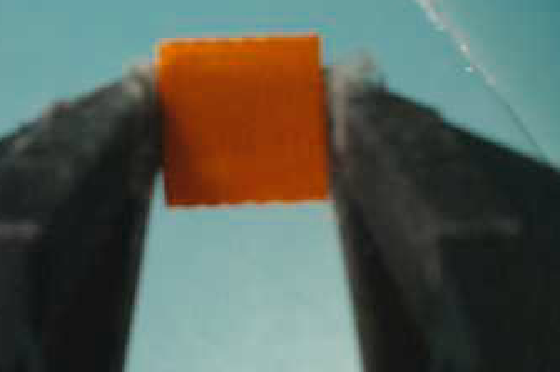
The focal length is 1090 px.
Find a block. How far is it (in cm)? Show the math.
Pixel: (241, 117)
Edge pixels: (238, 37), (247, 204)
Size in the image = √((247 − 238)² + (204 − 37)²) = 167 px
Physical size ≈ 2.4 cm
Distance from the camera = focal length × physical size / size in the image = 1090 × 2.4 / 167 = 15.7 cm
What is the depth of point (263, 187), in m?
0.15
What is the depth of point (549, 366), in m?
0.08
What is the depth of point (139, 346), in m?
0.33
